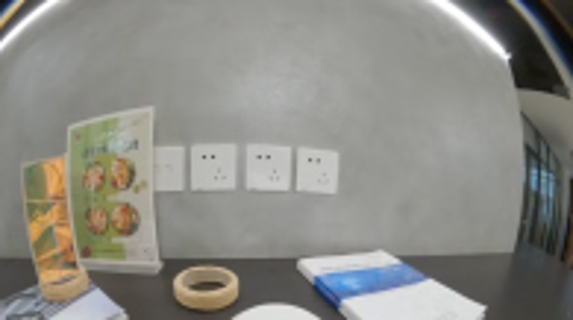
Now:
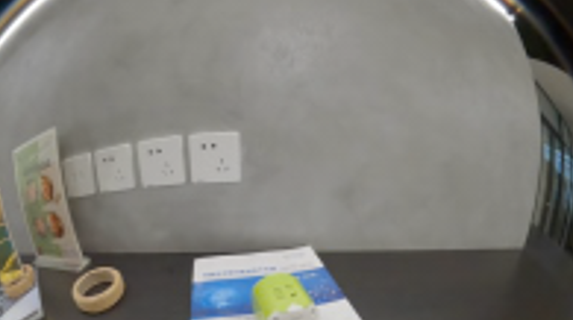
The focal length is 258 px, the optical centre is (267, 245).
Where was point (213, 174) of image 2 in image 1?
[313, 185]
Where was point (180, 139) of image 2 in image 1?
[289, 150]
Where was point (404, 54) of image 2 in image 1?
[440, 104]
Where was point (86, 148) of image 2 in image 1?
[178, 141]
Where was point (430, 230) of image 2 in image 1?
[454, 238]
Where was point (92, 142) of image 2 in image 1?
[186, 136]
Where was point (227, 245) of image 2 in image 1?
[315, 250]
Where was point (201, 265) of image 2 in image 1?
[310, 263]
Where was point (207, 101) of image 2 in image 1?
[314, 121]
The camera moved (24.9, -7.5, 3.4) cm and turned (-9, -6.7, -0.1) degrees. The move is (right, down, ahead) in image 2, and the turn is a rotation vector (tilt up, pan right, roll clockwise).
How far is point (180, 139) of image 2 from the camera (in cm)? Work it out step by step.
In image 1: (289, 150)
Lens distortion: too large to triangulate
Depth ≈ 40.5 cm
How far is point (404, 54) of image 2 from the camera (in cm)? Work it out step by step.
In image 1: (440, 104)
Lens distortion: too large to triangulate
Depth ≈ 32.6 cm
